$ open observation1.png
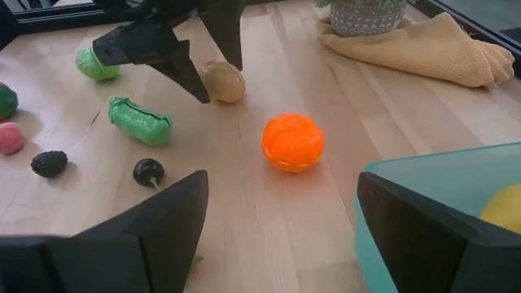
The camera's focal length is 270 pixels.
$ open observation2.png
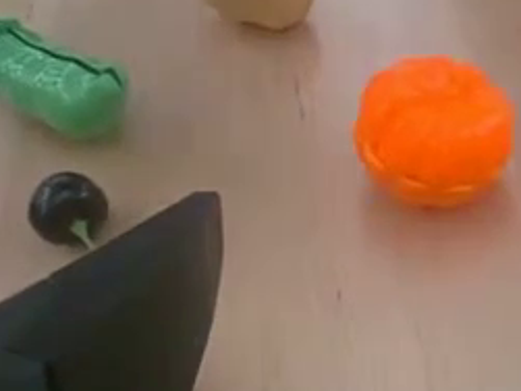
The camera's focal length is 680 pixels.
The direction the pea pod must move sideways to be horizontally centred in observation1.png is right.
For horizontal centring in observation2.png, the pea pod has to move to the right.
